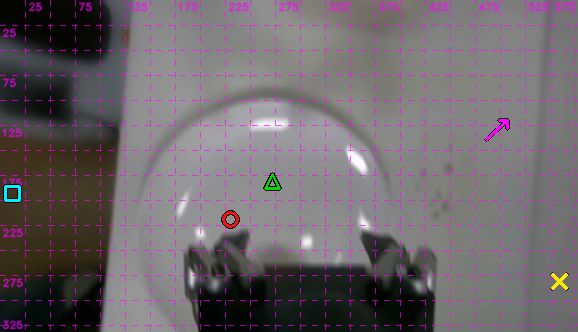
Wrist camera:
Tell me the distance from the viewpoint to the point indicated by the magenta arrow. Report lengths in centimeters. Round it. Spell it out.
forty-four centimetres
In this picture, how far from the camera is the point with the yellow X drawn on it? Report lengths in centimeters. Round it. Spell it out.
forty-four centimetres
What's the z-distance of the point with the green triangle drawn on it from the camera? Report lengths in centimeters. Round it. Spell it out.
thirty-nine centimetres
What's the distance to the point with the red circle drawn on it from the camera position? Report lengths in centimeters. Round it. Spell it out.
thirty-eight centimetres
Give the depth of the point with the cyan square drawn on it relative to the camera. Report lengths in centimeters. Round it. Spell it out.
ninety-nine centimetres
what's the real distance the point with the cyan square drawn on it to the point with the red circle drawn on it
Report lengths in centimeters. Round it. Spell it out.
one hundred six centimetres
